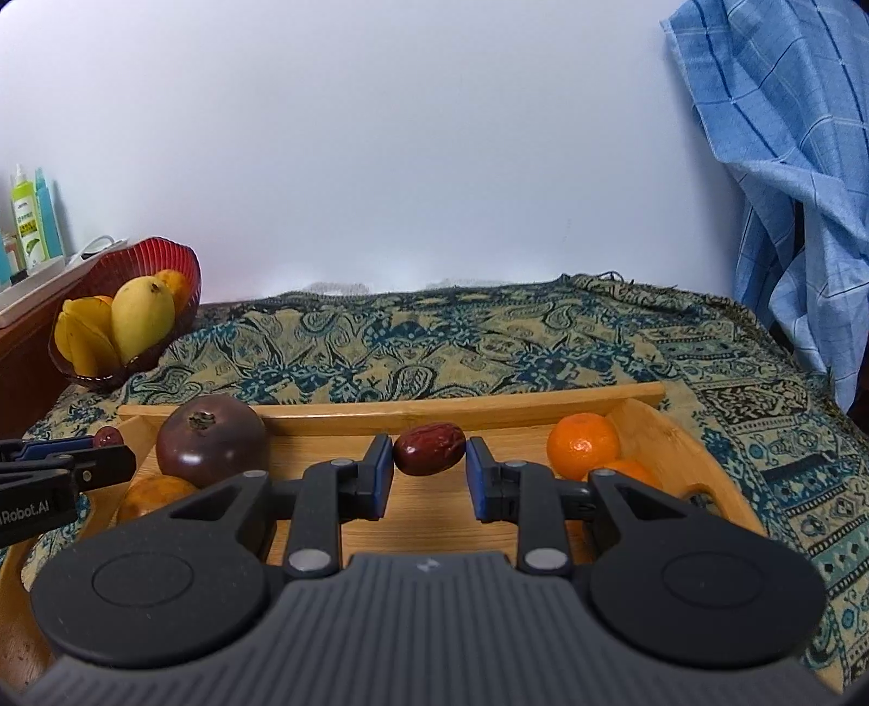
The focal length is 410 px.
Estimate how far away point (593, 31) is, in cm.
38.2
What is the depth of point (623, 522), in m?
0.065
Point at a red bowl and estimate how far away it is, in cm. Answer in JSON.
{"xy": [152, 256], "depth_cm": 43.5}
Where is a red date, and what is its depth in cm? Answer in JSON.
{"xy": [427, 449], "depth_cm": 13.9}
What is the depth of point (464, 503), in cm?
18.8
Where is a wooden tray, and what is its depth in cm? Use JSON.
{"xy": [429, 516], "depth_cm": 18.3}
